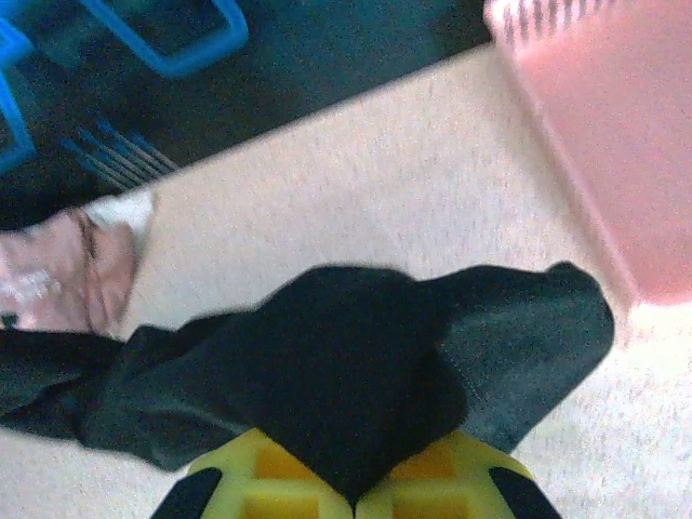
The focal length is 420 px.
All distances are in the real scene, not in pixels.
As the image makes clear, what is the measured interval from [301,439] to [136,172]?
2.273ft

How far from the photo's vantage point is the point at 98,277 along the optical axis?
598 mm

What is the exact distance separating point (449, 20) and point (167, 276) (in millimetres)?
486

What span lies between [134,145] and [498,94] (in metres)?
0.496

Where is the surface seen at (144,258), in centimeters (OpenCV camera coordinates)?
(-30.3, -0.7, 62.8)

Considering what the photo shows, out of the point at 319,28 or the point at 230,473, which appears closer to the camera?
the point at 230,473

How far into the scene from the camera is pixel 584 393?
342mm

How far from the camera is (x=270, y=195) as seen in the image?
0.565 metres

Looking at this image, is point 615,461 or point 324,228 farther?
point 324,228

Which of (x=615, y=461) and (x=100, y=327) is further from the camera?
(x=100, y=327)

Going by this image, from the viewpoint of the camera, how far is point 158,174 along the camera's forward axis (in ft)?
2.195

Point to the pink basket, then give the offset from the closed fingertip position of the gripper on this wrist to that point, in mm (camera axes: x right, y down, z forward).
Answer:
(606, 142), offset (246, -151, 308)

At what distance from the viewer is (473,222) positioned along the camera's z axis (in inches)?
17.03

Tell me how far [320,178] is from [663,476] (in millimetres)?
439

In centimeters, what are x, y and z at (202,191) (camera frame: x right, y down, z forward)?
(-21.4, -10.7, 62.5)

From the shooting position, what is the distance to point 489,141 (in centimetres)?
45.7

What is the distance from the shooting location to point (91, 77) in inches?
19.67

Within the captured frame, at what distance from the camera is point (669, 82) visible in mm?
394
